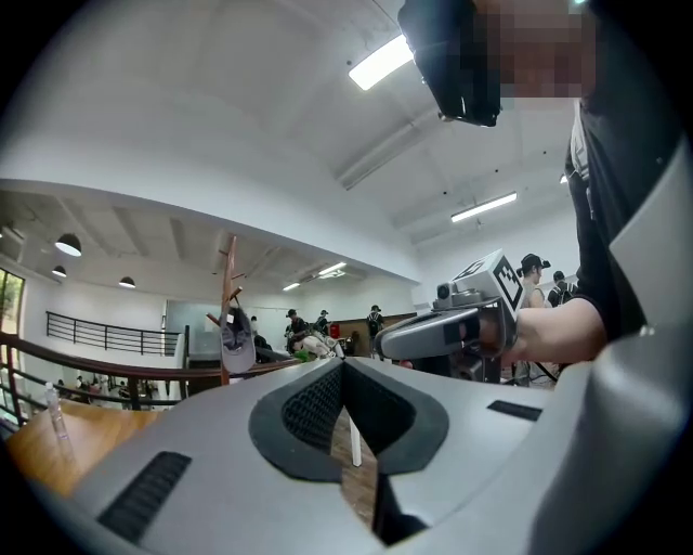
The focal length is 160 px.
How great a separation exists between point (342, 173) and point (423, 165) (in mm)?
1340

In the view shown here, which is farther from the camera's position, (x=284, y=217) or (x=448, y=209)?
(x=448, y=209)

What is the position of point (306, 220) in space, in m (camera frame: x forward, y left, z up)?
(1.787, 0.446, 0.649)

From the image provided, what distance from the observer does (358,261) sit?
7.599 feet

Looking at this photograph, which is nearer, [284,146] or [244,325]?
[244,325]

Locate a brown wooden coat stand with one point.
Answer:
(230, 289)

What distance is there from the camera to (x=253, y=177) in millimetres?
1410

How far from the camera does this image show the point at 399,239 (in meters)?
3.524

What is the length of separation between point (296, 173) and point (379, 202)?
177.0 cm

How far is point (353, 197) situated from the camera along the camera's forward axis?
102.69 inches

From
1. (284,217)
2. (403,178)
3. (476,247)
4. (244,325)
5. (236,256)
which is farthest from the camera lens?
(236,256)

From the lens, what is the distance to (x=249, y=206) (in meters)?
1.322

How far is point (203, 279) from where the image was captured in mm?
5102

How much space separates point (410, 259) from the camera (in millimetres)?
3737

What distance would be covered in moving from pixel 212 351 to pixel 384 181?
7.920 meters

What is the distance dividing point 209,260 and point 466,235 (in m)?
7.739

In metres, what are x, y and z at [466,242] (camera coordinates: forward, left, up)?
(3.413, -2.928, 0.851)

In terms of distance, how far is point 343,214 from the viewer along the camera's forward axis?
2.305 meters

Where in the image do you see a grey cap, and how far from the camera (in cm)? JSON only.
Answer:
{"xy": [236, 338], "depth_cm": 58.1}
